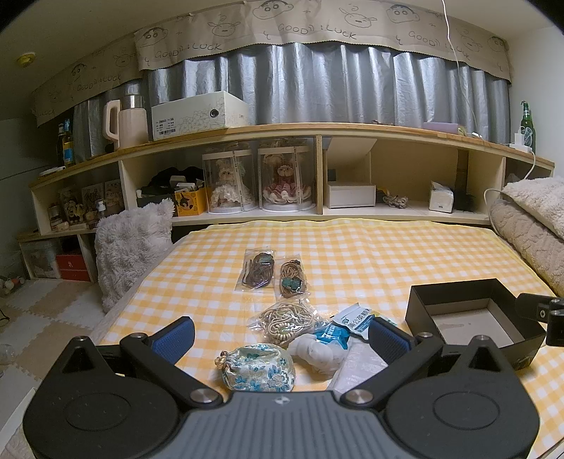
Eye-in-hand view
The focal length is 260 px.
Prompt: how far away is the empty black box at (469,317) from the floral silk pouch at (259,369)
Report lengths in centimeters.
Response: approx. 38.3 cm

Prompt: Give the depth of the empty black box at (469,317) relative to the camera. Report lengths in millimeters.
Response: approx. 384 mm

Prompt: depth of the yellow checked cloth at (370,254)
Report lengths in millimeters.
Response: approx. 611 mm

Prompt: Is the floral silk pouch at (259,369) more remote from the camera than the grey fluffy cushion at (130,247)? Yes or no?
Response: no

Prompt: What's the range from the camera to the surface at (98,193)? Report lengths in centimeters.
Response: approx. 107.8 cm

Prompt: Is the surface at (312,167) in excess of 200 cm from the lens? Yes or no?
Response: no

